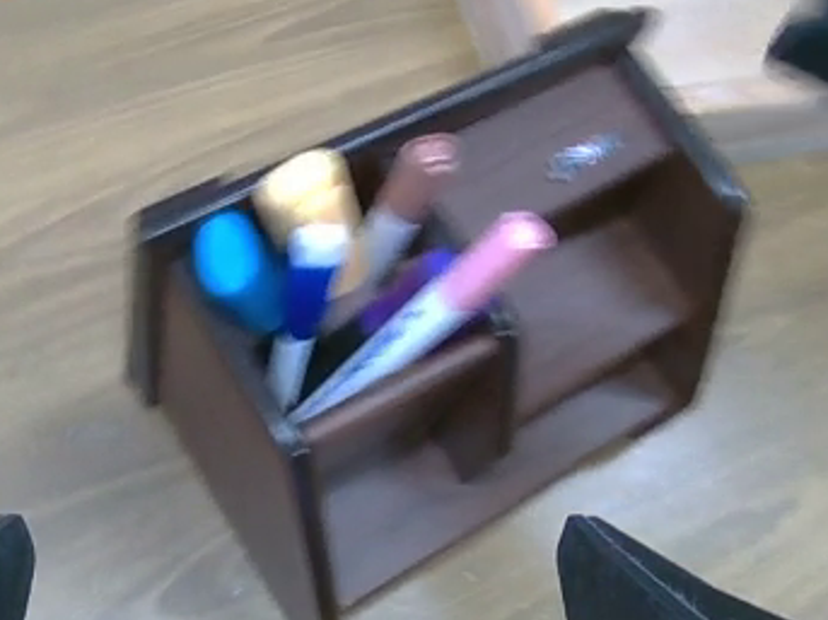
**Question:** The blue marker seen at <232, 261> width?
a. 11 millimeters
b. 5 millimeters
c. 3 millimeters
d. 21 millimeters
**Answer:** d. 21 millimeters

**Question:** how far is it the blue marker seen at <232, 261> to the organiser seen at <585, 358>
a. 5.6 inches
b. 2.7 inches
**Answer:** a. 5.6 inches

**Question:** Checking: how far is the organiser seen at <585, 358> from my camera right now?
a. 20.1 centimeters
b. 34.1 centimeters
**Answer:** b. 34.1 centimeters

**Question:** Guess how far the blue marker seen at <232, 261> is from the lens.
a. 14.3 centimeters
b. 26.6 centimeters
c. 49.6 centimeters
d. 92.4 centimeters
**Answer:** b. 26.6 centimeters

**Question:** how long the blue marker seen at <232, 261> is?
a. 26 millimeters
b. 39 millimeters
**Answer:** b. 39 millimeters

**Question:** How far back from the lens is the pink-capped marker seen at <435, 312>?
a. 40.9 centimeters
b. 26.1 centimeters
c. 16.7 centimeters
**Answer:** b. 26.1 centimeters

